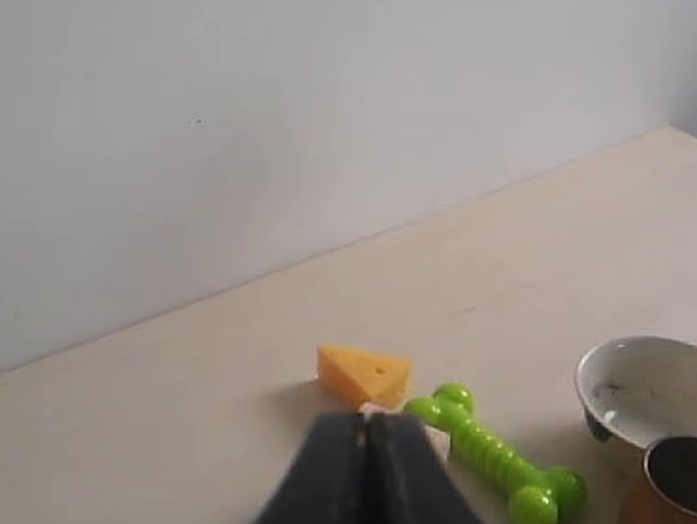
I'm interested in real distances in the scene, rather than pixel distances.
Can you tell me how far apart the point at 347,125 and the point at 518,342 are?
0.23 metres

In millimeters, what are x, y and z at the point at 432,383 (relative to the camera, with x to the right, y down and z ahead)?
(64, 93, 709)

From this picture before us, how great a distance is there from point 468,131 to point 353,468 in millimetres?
823

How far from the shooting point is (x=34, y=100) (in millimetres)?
617

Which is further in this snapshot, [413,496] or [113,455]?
[113,455]

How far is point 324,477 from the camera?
0.10 metres

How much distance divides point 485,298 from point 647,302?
142 millimetres

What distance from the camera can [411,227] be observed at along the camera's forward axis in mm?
901

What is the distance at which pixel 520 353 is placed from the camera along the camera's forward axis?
29.26 inches

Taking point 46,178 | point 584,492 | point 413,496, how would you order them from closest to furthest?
point 413,496
point 584,492
point 46,178

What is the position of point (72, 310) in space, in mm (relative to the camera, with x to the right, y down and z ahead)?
(-210, 36, 715)

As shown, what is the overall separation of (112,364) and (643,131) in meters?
0.69

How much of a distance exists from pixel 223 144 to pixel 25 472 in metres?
0.28

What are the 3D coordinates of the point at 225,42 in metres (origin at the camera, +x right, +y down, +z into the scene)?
(-0.091, -0.163, 0.685)

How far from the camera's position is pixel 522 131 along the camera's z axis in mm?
954

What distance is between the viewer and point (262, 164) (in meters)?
0.76

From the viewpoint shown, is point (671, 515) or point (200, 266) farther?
point (200, 266)

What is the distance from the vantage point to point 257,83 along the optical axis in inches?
28.40

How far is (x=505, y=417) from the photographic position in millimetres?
680

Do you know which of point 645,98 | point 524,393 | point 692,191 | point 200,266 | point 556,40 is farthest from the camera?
point 645,98

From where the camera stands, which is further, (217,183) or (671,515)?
(217,183)

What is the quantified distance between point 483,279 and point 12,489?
0.42 m

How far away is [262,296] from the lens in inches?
31.35
